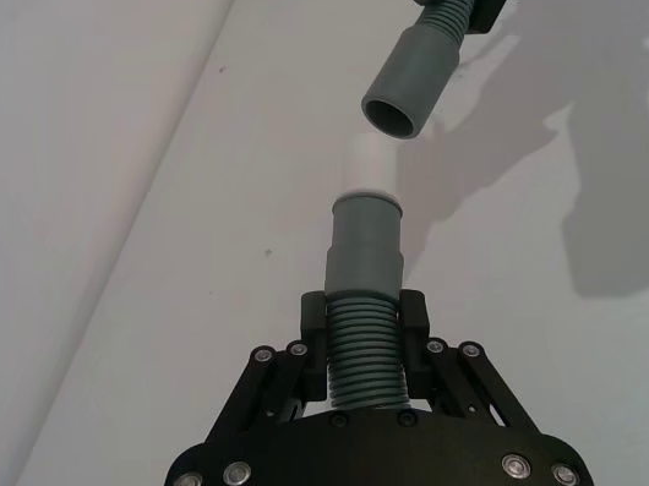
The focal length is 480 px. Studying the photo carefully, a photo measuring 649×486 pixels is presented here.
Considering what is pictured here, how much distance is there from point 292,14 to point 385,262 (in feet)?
1.530

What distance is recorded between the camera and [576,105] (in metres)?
0.294

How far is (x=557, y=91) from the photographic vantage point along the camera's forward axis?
0.308 meters

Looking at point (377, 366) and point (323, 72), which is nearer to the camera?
point (377, 366)

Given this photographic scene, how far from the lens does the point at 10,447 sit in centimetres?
35.8

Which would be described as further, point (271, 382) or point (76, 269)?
point (76, 269)

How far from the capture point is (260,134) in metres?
0.424

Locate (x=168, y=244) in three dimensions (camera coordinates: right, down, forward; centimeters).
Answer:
(-12.0, 0.1, 37.8)

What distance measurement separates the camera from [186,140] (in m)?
0.472

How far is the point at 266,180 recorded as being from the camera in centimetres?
37.8

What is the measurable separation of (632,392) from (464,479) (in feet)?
0.425

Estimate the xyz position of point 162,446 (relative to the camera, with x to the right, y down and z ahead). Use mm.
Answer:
(-88, 111, 267)

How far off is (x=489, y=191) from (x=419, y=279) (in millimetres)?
70

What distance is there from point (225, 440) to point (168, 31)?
2.007ft

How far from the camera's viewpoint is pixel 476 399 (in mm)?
131

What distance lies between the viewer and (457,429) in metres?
0.111

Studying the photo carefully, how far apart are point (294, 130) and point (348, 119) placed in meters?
0.050

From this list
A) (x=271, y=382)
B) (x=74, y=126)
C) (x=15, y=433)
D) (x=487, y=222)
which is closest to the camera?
(x=271, y=382)

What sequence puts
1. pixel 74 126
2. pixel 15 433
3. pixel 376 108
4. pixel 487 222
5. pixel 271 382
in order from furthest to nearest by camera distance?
pixel 74 126
pixel 15 433
pixel 487 222
pixel 376 108
pixel 271 382

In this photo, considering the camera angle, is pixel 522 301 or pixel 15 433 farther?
pixel 15 433

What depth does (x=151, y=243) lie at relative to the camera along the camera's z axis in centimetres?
38.8

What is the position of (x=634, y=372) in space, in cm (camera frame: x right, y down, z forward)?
(12.8, 5.4, 19.1)

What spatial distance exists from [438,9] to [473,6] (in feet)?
0.056
